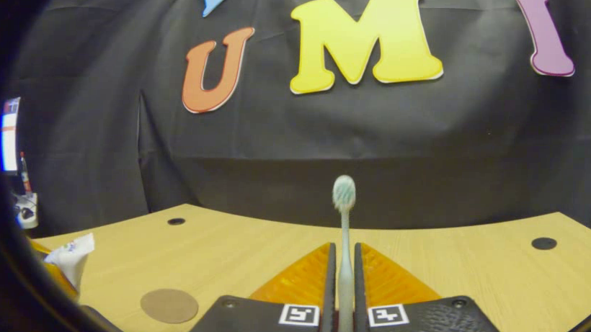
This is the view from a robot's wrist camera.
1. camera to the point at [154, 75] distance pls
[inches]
Close to 31.5 in.
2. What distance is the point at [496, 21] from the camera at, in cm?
I'd estimate 25.4 cm.
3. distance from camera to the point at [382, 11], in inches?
Its depth is about 15.9 in.
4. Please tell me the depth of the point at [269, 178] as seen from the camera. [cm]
Estimated at 54.5 cm.
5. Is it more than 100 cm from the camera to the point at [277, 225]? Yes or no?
No
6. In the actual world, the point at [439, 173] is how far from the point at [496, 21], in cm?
I get 42.2 cm.
